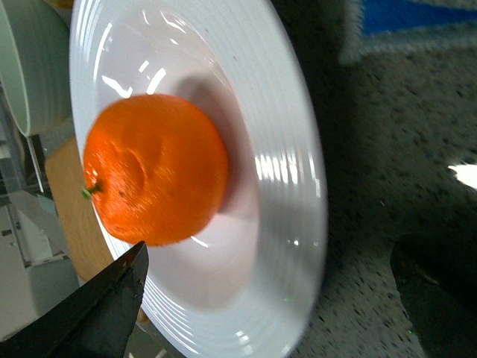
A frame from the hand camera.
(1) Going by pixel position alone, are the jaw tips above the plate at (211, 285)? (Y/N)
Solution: Y
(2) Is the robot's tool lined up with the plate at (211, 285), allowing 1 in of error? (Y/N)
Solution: N
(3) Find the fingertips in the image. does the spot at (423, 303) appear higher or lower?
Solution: Lower
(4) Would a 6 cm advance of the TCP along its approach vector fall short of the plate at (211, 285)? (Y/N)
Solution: N
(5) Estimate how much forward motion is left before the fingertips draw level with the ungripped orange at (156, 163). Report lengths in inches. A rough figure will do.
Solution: 1 in
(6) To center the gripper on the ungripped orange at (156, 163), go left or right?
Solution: Left
